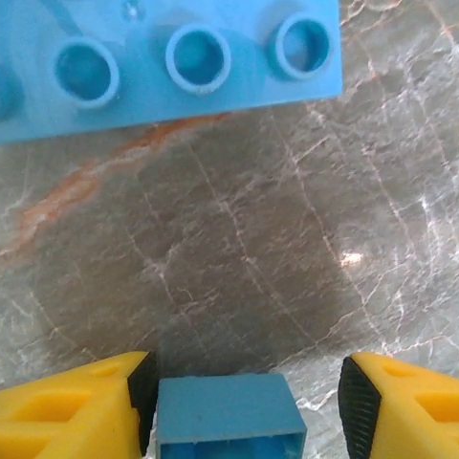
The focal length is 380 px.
### In the end effector's frame, what displacement reaches the larger blue brick near (135, 86)? No need to be exact.
0.02 m left, 0.07 m up and 0.01 m back

### In the end effector's frame, what displacement reaches the small blue brick near (229, 413)? No need to be exact.
0.00 m left, 0.00 m down and 0.01 m back

